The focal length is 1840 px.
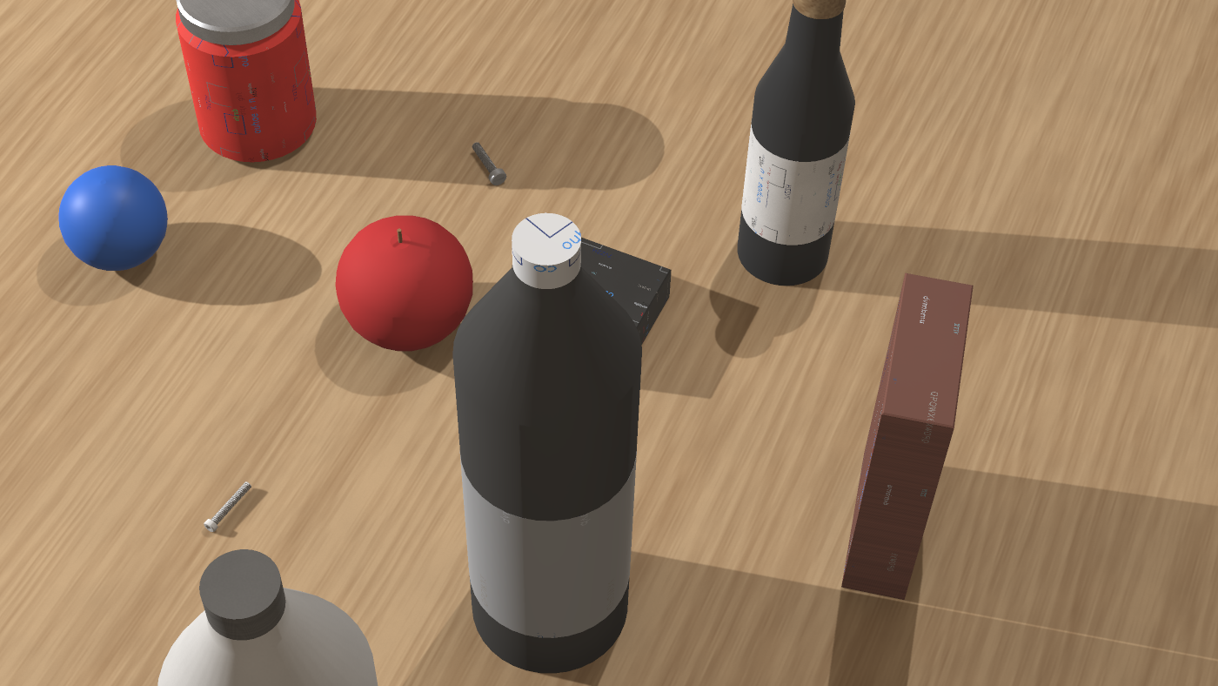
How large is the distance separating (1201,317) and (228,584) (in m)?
0.725

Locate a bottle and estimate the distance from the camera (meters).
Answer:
(548, 453), 0.842 meters

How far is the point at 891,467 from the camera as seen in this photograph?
0.946m

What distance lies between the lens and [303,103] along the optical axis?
48.13 inches

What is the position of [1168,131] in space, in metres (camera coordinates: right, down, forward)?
(0.390, -0.148, 1.278)

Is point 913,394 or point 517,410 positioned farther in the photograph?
point 913,394

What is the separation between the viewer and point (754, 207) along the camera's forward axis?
1.143 metres

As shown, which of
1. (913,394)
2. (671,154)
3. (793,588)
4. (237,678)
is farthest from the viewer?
(671,154)

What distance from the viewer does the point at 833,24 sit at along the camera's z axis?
1032 millimetres

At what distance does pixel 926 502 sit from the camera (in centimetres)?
96.3

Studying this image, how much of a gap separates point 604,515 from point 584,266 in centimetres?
28.4

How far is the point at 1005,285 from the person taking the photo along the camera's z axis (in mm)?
1188

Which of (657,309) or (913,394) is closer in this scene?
(913,394)

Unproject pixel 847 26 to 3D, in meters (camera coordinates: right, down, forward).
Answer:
(0.174, -0.230, 1.337)

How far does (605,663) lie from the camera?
101.3 cm

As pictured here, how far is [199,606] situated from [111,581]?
0.177ft

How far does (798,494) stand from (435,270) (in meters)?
0.253

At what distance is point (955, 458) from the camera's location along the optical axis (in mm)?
1103

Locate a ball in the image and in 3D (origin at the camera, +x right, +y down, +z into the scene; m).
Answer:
[113, 218], at (-0.305, -0.077, 1.131)
